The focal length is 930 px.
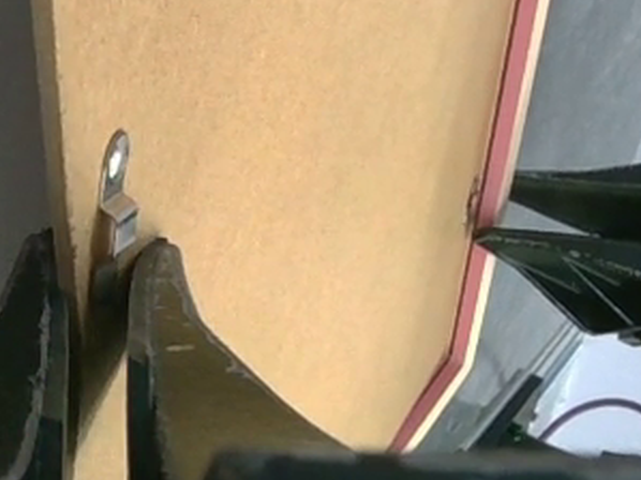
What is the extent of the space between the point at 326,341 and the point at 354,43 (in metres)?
0.095

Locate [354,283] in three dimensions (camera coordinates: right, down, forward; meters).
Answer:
(0.009, 0.013, 0.289)

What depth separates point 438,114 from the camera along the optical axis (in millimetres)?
313

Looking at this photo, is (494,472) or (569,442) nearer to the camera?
(494,472)

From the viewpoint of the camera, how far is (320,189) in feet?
0.762

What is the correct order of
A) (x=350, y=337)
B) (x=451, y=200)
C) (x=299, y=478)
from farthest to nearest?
(x=451, y=200) → (x=350, y=337) → (x=299, y=478)

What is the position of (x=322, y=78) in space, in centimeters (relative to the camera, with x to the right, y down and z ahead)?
(0.0, -3.6, 21.0)

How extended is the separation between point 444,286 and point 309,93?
22.4 centimetres

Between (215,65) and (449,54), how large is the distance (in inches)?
6.01

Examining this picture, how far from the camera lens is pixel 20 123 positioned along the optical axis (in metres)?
0.175

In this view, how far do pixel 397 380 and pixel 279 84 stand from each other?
0.735ft

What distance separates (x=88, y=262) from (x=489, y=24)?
24.2cm

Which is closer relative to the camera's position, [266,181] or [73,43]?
[73,43]

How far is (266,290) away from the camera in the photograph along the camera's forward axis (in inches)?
8.65

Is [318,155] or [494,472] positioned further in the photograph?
[318,155]

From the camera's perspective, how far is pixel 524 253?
44.0 centimetres

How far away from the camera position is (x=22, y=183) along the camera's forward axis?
183mm

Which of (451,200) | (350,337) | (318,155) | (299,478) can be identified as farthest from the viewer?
(451,200)

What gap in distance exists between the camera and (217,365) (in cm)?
9.5

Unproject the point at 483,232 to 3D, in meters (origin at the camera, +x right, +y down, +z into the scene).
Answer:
(0.068, -0.004, 0.430)

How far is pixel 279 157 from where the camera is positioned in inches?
7.93

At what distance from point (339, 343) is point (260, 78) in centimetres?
13.1

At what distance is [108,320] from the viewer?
0.106 m
